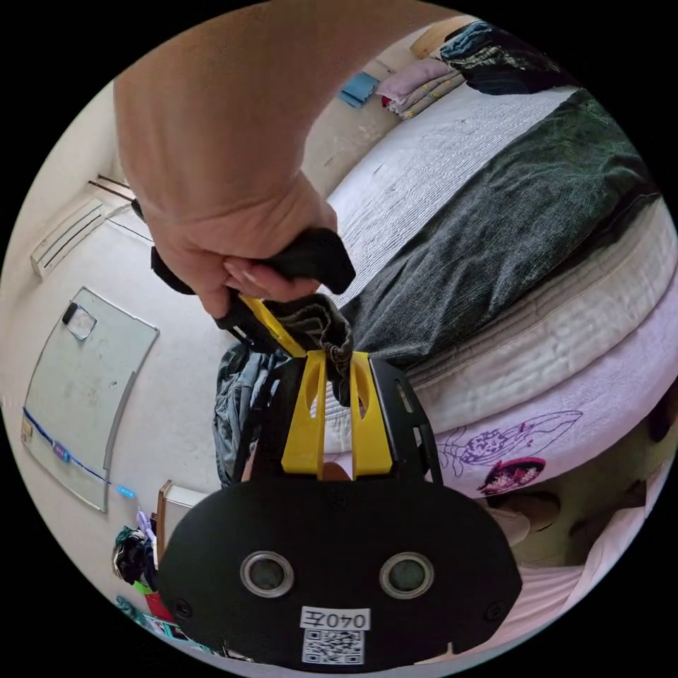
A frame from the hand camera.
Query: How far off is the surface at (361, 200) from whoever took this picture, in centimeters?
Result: 73.1 centimeters.
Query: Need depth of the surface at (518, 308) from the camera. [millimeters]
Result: 136 millimeters.
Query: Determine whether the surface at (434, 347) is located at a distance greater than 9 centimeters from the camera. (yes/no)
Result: Yes.
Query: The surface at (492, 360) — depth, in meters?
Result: 0.147 meters.
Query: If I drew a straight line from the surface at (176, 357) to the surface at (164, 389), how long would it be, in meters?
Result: 0.284 meters.
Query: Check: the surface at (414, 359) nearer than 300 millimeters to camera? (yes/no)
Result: Yes.
